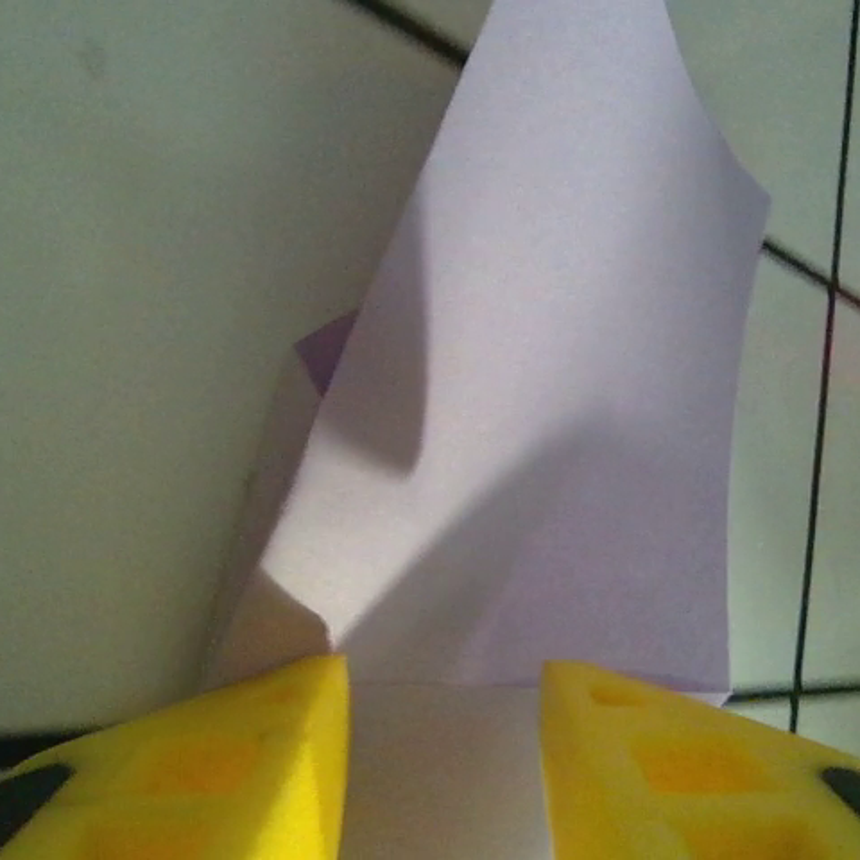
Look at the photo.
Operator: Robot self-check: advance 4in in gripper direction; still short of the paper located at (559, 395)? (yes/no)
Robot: No
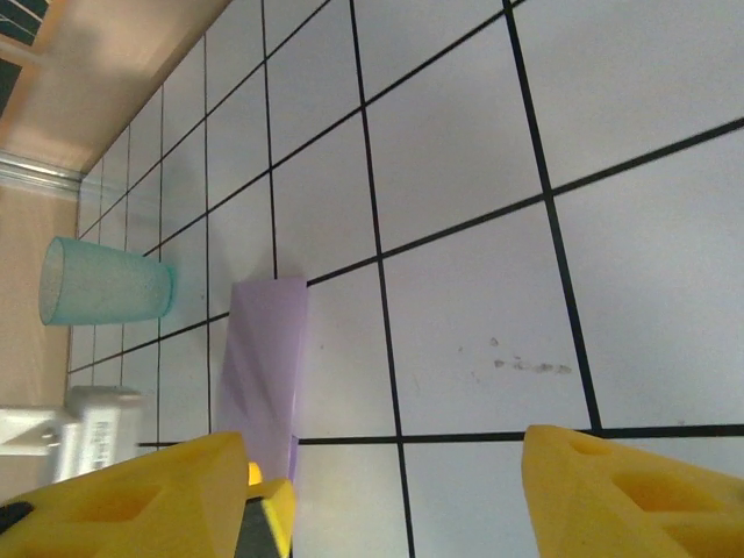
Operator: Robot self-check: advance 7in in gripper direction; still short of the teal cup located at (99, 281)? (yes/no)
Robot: Yes
